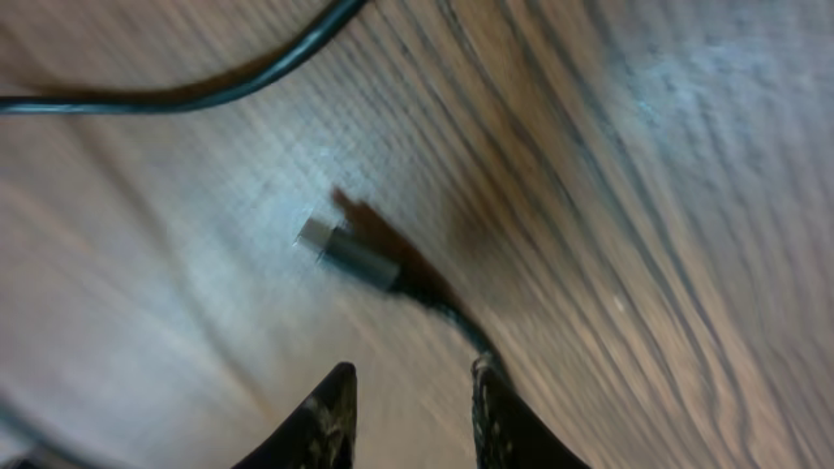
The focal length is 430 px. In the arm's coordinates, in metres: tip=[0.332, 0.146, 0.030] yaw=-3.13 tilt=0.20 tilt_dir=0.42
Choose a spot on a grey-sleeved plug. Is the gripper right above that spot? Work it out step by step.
Grey-sleeved plug: at (343, 252)
Where the gripper would land: (437, 291)
Offset right in the image ≈ -0.027 m
Offset up in the image ≈ 0.011 m
Image right, in the arm's axes = (cos(yaw), sin(yaw)) = (cos(-3.13), sin(-3.13)) = (-1.000, -0.012)
Image up, in the arm's axes = (-sin(yaw), cos(yaw)) = (0.012, -1.000)
Move = offset right · image right + offset up · image up = -0.027 · (-1.000, -0.012) + 0.011 · (0.012, -1.000) = (0.027, -0.011) m
Goal = tip + move = (0.332, 0.146) + (0.027, -0.011) = (0.359, 0.135) m
Length of the move = √(0.027² + (-0.011)²) = 0.029 m
Lined up (within 0.02 m)? 0.029 ≥ 0.02, so no
